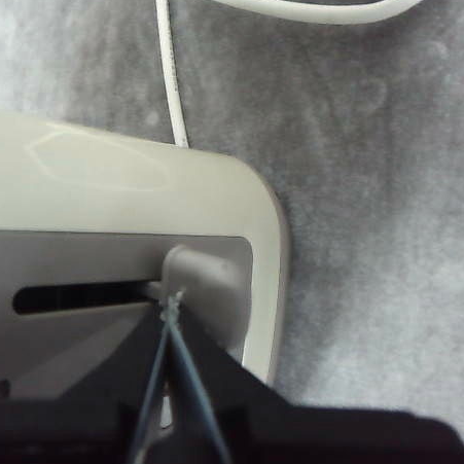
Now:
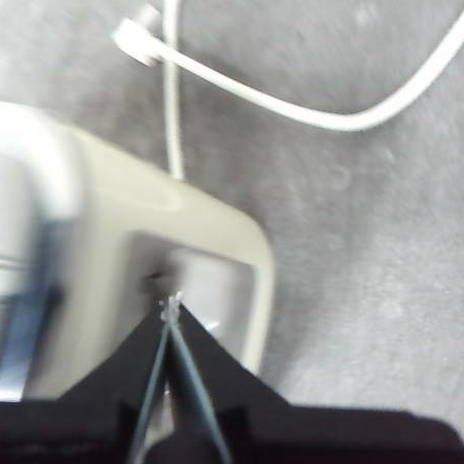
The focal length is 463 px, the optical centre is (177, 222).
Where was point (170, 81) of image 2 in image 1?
[160, 6]
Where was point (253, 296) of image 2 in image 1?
[247, 276]
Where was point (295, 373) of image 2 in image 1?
[329, 365]
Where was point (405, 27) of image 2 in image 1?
out of view
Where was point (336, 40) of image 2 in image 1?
out of view
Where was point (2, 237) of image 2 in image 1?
out of view
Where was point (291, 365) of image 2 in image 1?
[323, 354]
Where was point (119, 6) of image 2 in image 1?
out of view
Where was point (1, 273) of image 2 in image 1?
out of view
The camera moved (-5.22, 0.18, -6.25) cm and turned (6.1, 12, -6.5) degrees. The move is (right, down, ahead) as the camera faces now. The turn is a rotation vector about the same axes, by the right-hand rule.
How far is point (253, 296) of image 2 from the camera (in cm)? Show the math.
Match in image 1: (247, 276)
Lens distortion: small
Corrected for the turn = (247, 276) rotated by (-6.1, -12, 6.5) degrees = (141, 328)
Parallax in x = 141 - 253 = -112 px
Pixels from centre = 141 - 177 = -36 px
Depth = (focal length * move right - pixels from centre * move ahead) / parallax = (463 * (-5.22) - (-36) * (-6.25)) / (-112) = (-2416.86 - 225) / (-112) = -2641.86 / (-112) = 23.6 cm
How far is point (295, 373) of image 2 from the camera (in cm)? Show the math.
Match in image 1: (329, 365)
Lens distortion: small
Corrected for the turn = (329, 365) rotated by (-6.1, -12, 6.5) degrees = (212, 425)
Parallax in x = 212 - 295 = -83 px
Pixels from centre = 212 - 177 = 35 px
Depth = (focal length * move right - pixels from centre * move ahead) / parallax = (463 * (-5.22) - 35 * (-6.25)) / (-83) = (-2416.86 - (-218.75)) / (-83) = -2198.11 / (-83) = 26.5 cm
